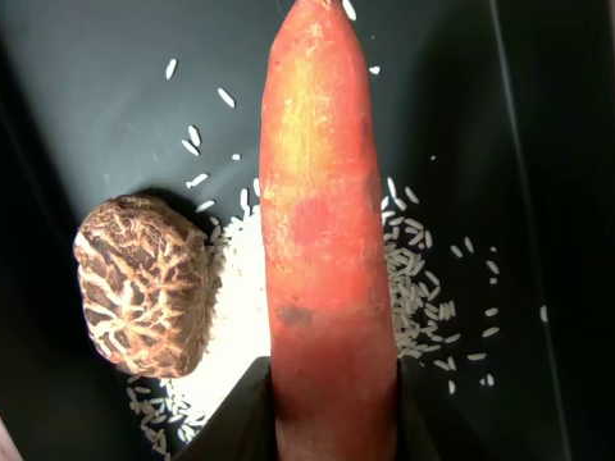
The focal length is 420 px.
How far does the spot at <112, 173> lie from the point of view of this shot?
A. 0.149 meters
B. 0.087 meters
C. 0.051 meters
A
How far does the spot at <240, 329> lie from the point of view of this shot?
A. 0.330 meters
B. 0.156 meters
B
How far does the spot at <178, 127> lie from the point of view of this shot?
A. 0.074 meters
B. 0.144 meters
B
